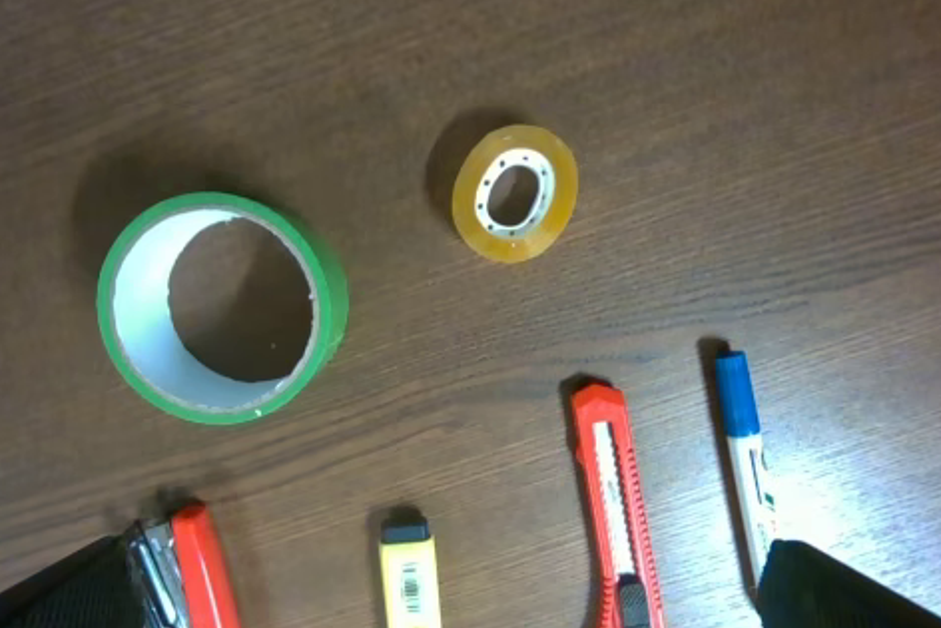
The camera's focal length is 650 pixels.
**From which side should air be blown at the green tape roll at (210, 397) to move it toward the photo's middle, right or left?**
left

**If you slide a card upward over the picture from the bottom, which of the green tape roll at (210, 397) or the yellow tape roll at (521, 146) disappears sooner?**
the green tape roll

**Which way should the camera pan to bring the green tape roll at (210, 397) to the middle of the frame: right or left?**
left

